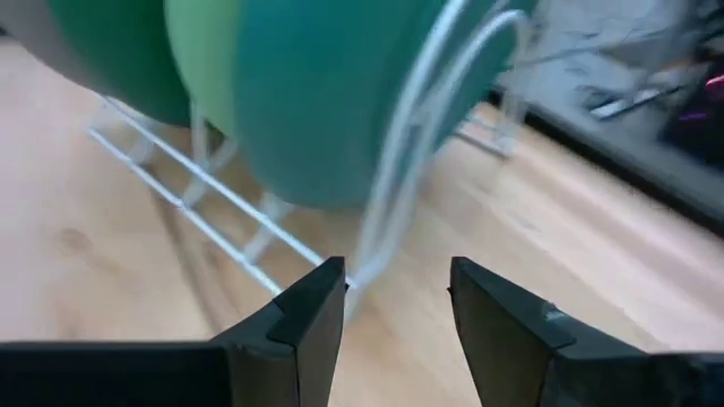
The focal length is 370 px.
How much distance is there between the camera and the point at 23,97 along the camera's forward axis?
13.81 inches

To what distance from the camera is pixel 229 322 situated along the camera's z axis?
20.5 centimetres

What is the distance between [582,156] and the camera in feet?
1.195

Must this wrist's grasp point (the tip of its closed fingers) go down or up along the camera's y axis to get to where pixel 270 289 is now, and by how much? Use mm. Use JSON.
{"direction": "down", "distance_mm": 32}

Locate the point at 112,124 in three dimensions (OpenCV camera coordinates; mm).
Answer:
(-229, -74, 330)

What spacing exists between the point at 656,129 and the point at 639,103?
34.3 centimetres

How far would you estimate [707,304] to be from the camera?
0.246 meters

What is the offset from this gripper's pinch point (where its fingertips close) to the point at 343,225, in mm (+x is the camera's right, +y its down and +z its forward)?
(-26, -4, 160)

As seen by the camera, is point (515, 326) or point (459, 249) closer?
point (515, 326)

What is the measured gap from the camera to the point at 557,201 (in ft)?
1.019

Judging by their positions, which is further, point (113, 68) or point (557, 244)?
point (557, 244)

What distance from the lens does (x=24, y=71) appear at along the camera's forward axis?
15.23 inches

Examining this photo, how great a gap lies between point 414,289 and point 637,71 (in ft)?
11.050

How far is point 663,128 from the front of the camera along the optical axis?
2017 millimetres

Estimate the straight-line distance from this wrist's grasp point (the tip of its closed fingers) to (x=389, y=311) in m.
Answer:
0.119

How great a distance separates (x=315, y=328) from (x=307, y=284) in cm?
1.6

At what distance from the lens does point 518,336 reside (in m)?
0.068

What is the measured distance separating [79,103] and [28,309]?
0.237 metres

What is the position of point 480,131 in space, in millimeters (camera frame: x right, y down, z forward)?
(123, -79, 388)

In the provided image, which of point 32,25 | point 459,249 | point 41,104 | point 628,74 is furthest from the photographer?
point 628,74

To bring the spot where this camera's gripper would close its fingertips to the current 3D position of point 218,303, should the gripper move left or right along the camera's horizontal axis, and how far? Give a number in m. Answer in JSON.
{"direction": "left", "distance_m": 0.095}

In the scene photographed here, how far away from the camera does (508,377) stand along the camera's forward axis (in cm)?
7.3

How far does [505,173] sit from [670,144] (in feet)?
7.485

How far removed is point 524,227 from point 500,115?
0.580 feet

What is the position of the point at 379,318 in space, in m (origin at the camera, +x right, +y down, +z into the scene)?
(0.009, 0.066, 0.216)

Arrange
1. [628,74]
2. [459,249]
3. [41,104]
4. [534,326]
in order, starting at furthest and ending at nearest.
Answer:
[628,74], [41,104], [459,249], [534,326]

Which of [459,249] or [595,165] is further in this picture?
[595,165]
